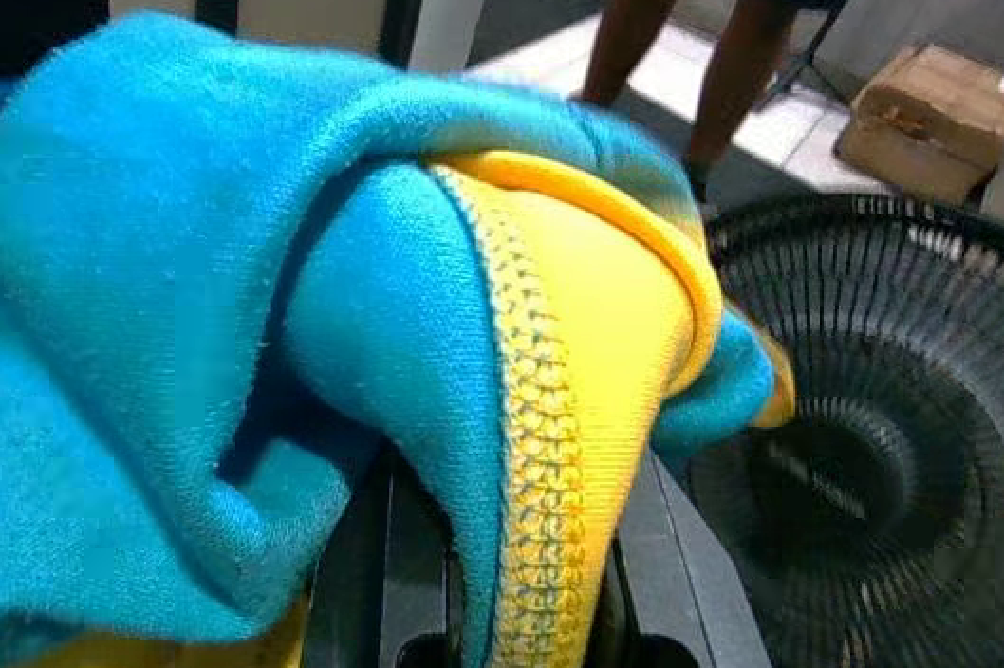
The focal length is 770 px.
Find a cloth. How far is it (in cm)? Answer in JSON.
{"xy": [213, 281], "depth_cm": 6.8}
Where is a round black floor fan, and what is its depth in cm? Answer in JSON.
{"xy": [866, 519], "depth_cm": 43.8}
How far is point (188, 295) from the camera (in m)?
0.068
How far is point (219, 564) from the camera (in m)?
0.074
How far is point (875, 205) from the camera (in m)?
0.429
